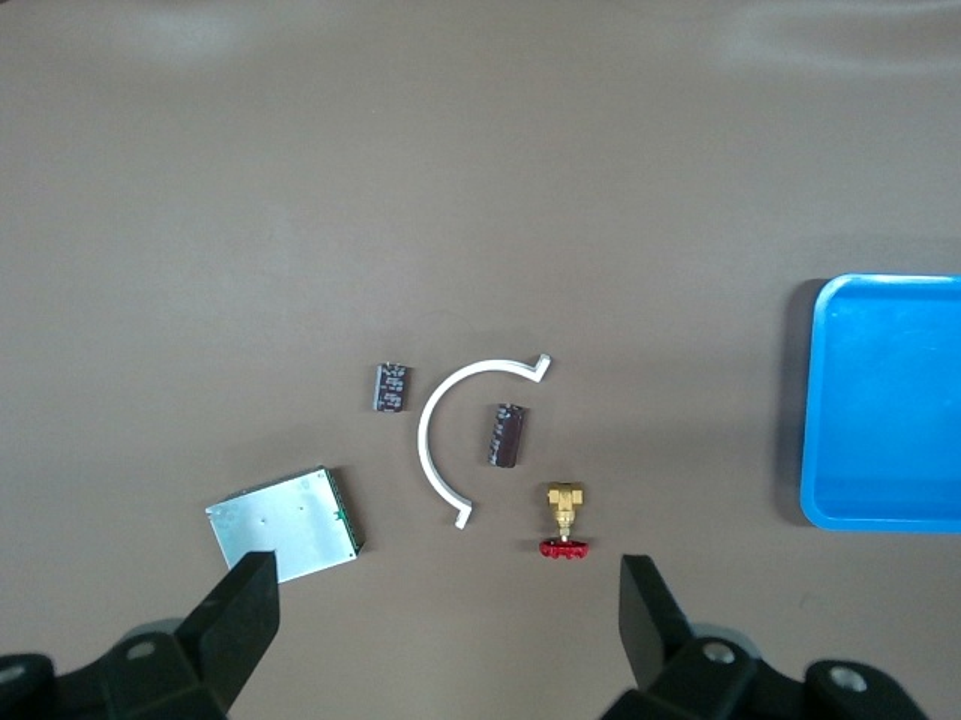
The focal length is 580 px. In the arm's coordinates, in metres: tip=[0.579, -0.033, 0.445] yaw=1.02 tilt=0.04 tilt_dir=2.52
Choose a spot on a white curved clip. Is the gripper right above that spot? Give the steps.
White curved clip: at (488, 366)
Spot straight below the gripper: (475, 405)
Gap right in the image ≈ 0.015 m
Gap up in the image ≈ 0.042 m
Image right, in the arm's axes = (cos(yaw), sin(yaw)) = (cos(1.02), sin(1.02)) = (0.523, 0.852)
Image up, in the arm's axes = (-sin(yaw), cos(yaw)) = (-0.852, 0.523)
Move = gap right × image right + gap up × image up = 0.015 × (0.523, 0.852) + 0.042 × (-0.852, 0.523) = (-0.028, 0.035) m
New position = tip + move = (0.579, -0.033) + (-0.028, 0.035) = (0.551, 0.002) m
Length of the move = √((-0.028)² + 0.035²) = 0.045 m
Lined up (within 0.02 m)? 0.045 ≥ 0.02, so no
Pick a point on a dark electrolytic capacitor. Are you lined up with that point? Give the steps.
Dark electrolytic capacitor: at (505, 443)
Spot straight below the gripper: (475, 405)
Gap right in the image ≈ 0.031 m
Gap up in the image ≈ -0.036 m
Image right, in the arm's axes = (cos(yaw), sin(yaw)) = (cos(1.02), sin(1.02)) = (0.523, 0.852)
Image up, in the arm's axes = (-sin(yaw), cos(yaw)) = (-0.852, 0.523)
Move = gap right × image right + gap up × image up = 0.031 × (0.523, 0.852) + (-0.036) × (-0.852, 0.523) = (0.047, 0.008) m
New position = tip + move = (0.579, -0.033) + (0.047, 0.008) = (0.626, -0.025) m
Length of the move = √(0.047² + 0.008²) = 0.048 m
Lined up (within 0.02 m)? 0.048 ≥ 0.02, so no
